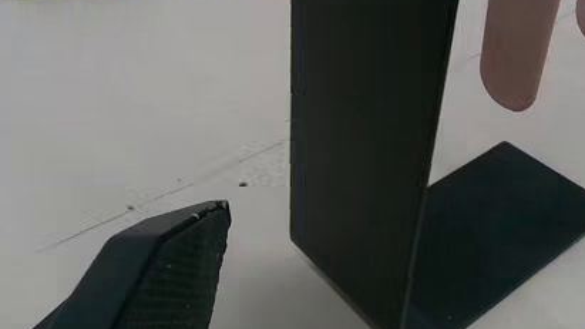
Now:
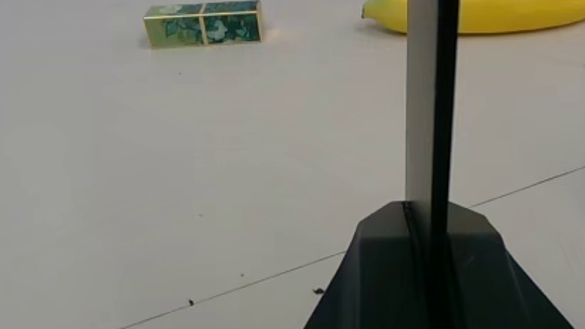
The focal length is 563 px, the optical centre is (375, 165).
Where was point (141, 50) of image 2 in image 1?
[5, 0]
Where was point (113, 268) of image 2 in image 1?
[45, 191]
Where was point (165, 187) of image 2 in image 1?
[76, 120]
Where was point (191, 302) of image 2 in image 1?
[131, 208]
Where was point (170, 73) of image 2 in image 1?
[46, 21]
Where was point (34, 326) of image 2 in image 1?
out of view
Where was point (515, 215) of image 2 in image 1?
hidden
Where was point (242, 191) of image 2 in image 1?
[153, 116]
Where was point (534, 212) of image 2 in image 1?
hidden
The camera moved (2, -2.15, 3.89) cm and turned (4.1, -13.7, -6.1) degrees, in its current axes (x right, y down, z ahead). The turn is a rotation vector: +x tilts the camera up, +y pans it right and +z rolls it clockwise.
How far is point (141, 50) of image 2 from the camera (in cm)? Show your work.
Match in image 1: (5, 0)
Lens distortion: small
Corrected for the turn = (5, 0) rotated by (-4.1, 13.7, 6.1) degrees = (193, 32)
Disparity in x = 193 - 141 = 52 px
Pixels from centre = 193 - 375 = -182 px
Depth = (focal length * move right - pixels from centre * move ahead) / disparity = (563 * 2 - (-182) * 3.89) / 52 = (1126 - (-707.98)) / 52 = 1833.98 / 52 = 35.3 cm
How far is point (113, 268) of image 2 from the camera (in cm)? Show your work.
Match in image 1: (45, 191)
Lens distortion: small
Corrected for the turn = (45, 191) rotated by (-4.1, 13.7, 6.1) degrees = (203, 202)
Disparity in x = 203 - 113 = 90 px
Pixels from centre = 203 - 375 = -172 px
Depth = (focal length * move right - pixels from centre * move ahead) / disparity = (563 * 2 - (-172) * 3.89) / 90 = (1126 - (-669.08)) / 90 = 1795.08 / 90 = 19.9 cm
